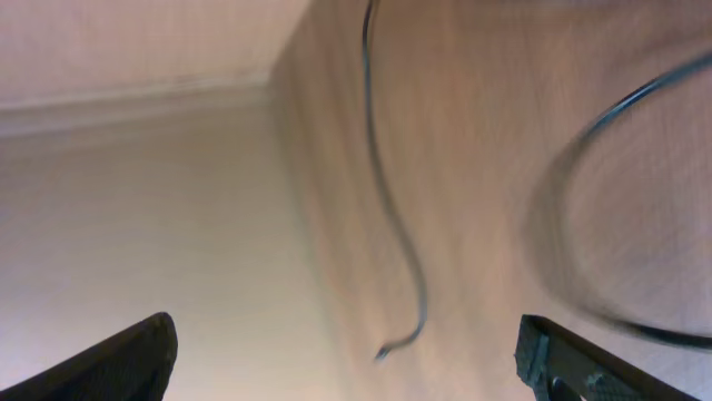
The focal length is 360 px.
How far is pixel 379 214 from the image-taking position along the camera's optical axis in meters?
0.353

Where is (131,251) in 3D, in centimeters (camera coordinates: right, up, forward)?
(-29.2, -6.9, 47.5)

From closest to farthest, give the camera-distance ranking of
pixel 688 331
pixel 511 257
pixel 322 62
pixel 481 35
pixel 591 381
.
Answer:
pixel 591 381 → pixel 688 331 → pixel 481 35 → pixel 511 257 → pixel 322 62

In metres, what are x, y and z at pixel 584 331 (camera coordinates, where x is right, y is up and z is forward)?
(0.120, -0.068, 0.185)

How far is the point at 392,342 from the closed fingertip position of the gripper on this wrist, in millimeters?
346

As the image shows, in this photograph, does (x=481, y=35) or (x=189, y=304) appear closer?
(x=481, y=35)

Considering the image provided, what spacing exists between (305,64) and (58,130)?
32.2 centimetres

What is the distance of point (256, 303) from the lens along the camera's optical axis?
0.536m

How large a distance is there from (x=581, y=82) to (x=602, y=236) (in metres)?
0.070

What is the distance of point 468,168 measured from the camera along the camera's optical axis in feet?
0.749

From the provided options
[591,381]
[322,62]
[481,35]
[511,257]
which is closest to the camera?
[591,381]

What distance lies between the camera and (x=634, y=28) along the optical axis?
0.132 meters

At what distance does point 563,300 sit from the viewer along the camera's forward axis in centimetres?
19.1

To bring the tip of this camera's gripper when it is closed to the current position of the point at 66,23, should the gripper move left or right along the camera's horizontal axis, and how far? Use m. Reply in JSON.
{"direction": "left", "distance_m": 0.239}

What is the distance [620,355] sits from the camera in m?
0.171

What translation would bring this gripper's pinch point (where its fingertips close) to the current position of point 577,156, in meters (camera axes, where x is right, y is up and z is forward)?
(0.103, 0.054, 0.069)

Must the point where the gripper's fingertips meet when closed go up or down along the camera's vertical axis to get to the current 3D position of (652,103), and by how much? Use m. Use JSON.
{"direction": "up", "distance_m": 0.071}

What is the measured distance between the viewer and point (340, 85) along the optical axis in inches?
13.98

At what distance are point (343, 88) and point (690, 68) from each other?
0.269 meters

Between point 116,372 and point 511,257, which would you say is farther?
point 511,257

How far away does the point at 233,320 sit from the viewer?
1.714 ft

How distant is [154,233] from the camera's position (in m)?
0.486

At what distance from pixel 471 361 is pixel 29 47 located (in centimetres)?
46.0

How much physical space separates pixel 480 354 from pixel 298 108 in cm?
35.6

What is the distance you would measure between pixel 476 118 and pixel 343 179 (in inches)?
8.63

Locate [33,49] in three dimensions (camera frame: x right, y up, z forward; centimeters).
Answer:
(-28.8, 13.5, 32.3)

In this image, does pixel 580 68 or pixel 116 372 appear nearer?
pixel 116 372
